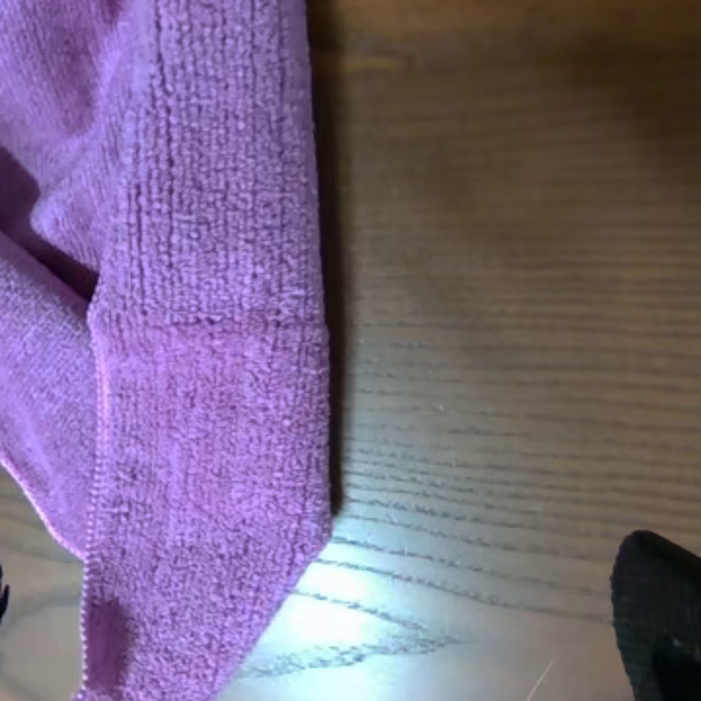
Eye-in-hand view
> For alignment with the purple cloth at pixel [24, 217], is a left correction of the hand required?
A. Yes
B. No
A
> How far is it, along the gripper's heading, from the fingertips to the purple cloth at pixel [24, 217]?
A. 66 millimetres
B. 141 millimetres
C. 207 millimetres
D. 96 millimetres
B
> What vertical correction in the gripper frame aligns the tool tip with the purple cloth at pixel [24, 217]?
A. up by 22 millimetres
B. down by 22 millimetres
A
